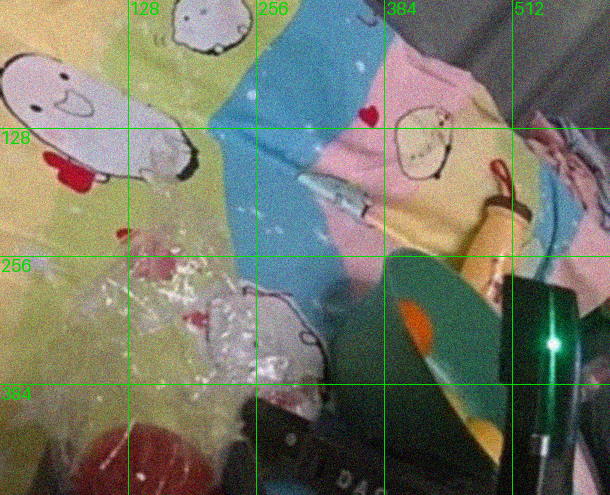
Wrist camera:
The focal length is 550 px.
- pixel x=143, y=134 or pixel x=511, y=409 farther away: pixel x=143, y=134
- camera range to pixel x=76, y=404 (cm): 10.4
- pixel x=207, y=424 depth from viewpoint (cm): 10.7
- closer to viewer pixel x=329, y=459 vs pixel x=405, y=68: pixel x=329, y=459
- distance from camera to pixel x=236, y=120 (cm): 54.3
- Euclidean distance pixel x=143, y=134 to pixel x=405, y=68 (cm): 34.7
